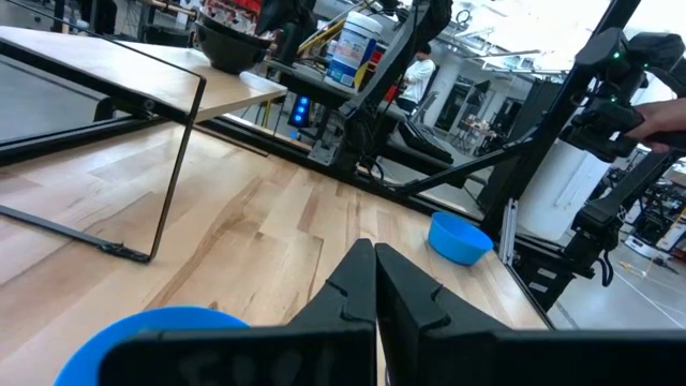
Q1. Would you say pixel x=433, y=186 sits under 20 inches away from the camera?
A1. no

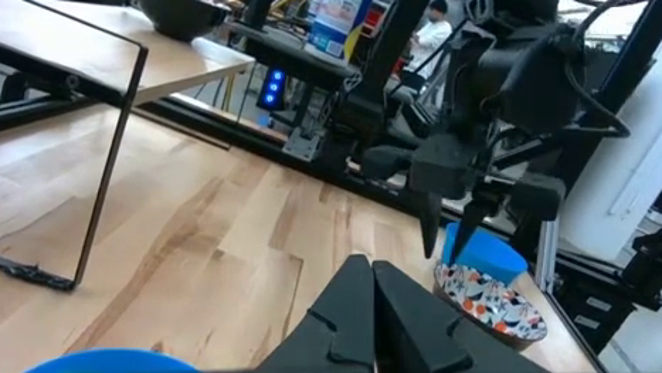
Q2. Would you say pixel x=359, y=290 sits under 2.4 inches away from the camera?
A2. no

